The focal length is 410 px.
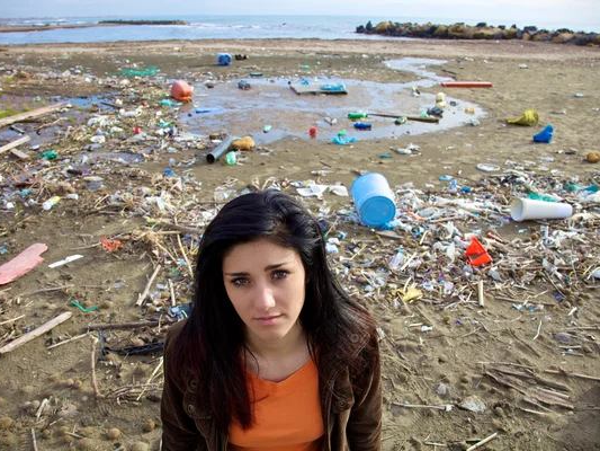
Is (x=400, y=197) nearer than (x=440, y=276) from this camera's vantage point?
No

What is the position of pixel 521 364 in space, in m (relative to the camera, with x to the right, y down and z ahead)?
(1.93, 1.21, 3.63)

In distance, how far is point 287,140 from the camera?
31.4 feet

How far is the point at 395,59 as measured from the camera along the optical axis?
76.3ft

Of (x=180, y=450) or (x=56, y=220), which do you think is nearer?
(x=180, y=450)

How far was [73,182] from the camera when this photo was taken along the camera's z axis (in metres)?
6.93

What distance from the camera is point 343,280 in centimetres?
473

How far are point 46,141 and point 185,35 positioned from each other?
33817 mm

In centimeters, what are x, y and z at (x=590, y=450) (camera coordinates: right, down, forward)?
(202, 157, 292)

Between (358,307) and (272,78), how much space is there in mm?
16305

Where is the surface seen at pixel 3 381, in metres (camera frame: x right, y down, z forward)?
(-2.43, 1.28, 3.32)

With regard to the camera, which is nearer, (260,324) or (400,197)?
(260,324)

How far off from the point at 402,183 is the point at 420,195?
60 cm

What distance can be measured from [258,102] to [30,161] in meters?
6.96

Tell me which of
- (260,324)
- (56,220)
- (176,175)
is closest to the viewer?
(260,324)

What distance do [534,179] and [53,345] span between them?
24.8 feet

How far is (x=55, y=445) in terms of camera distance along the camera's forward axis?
112 inches

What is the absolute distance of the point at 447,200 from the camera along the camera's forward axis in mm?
6564

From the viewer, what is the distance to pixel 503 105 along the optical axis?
42.3 feet

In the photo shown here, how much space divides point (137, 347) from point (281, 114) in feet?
29.7

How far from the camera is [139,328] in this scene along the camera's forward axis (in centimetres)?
393

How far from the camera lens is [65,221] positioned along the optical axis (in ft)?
19.0

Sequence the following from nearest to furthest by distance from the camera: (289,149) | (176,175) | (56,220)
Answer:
(56,220) → (176,175) → (289,149)
